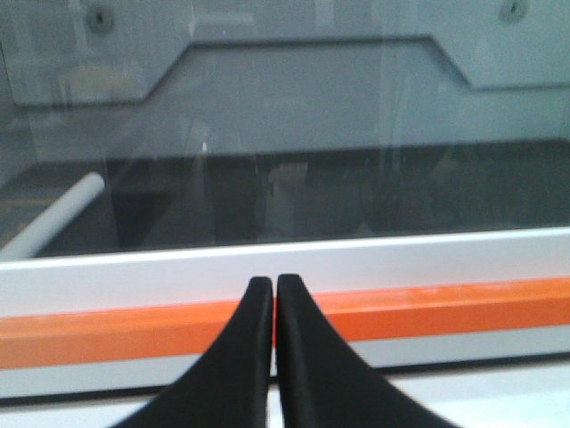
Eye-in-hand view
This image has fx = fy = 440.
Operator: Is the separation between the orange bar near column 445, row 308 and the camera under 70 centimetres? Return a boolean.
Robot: True
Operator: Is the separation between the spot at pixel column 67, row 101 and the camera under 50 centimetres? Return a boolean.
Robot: False
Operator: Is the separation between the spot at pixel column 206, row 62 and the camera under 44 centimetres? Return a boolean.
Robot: False
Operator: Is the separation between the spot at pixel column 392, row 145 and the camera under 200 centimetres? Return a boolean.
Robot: True
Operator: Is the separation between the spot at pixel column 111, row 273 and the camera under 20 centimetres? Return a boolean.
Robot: False
